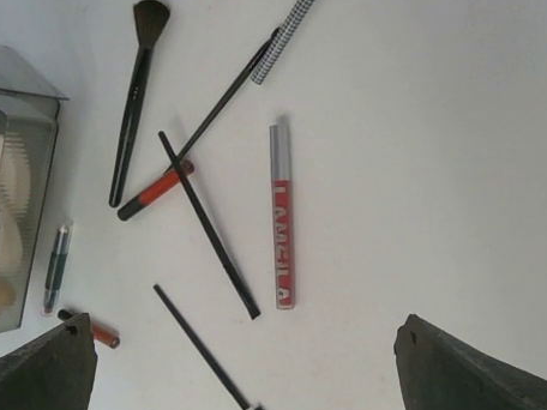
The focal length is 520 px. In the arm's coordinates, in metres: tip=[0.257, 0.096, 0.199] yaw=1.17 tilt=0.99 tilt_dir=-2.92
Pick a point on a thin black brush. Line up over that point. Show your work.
Thin black brush: pixel (150, 8)
Spot straight below the gripper: (473, 257)
Gap right in the image ≈ -0.274 m
Gap up in the image ≈ 0.190 m
Image right, in the arm's axes = (cos(yaw), sin(yaw)) = (cos(1.17), sin(1.17)) = (0.390, 0.921)
Image up, in the arm's axes = (-sin(yaw), cos(yaw)) = (-0.921, 0.390)
Move = gap right × image right + gap up × image up = -0.274 × (0.390, 0.921) + 0.190 × (-0.921, 0.390) = (-0.282, -0.178) m
Target = tip + move = (0.257, 0.096) + (-0.282, -0.178) = (-0.025, -0.082) m
Length of the move = √((-0.282)² + (-0.178)²) = 0.333 m
Already lined up (within 0.02 m)? 0.333 ≥ 0.02, so no
